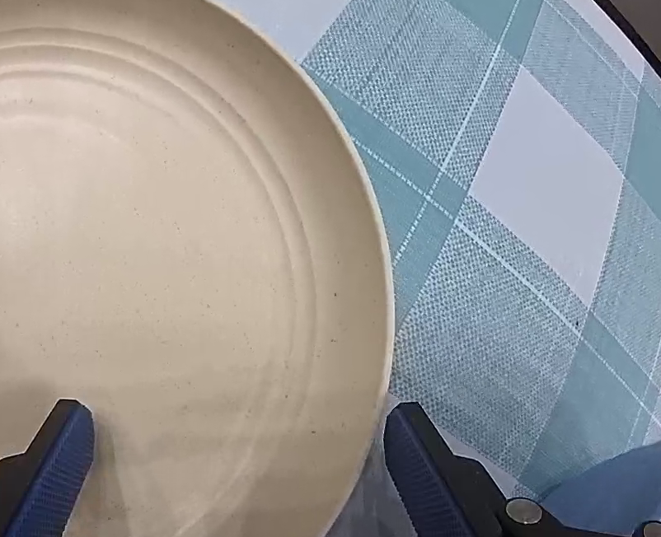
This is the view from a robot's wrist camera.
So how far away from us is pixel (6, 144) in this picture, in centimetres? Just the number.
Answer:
12.1
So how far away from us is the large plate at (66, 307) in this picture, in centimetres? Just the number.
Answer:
12.2
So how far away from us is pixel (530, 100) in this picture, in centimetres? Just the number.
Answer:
19.9
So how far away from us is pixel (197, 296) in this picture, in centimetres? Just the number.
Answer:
13.4
